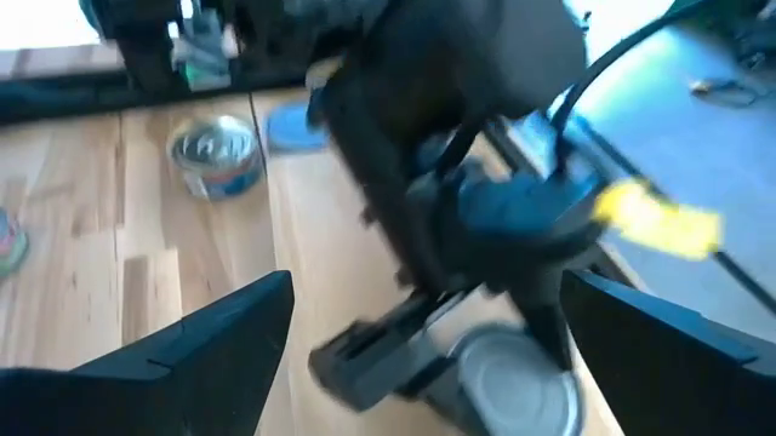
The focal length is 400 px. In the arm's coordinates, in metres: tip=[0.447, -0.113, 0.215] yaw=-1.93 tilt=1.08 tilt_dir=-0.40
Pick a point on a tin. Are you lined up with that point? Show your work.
Tin: pixel (216, 145)
Where the gripper would land, going straight down: (400, 383)
Error right in the image: about -0.177 m
Error up in the image: about 0.257 m
Image right, in the arm's axes = (cos(yaw), sin(yaw)) = (cos(-1.93), sin(-1.93)) = (-0.352, -0.936)
Image up, in the arm's axes = (-sin(yaw), cos(yaw)) = (0.936, -0.352)
Move = error right * image right + error up * image up = -0.177 * (-0.352, -0.936) + 0.257 * (0.936, -0.352) = (0.303, 0.075) m
Goal = tip + move = (0.447, -0.113) + (0.303, 0.075) = (0.750, -0.038) m
Distance to move = sqrt(0.303^2 + 0.075^2) = 0.312 m
Lined up (within 0.02 m)? 0.312 >= 0.02, so no
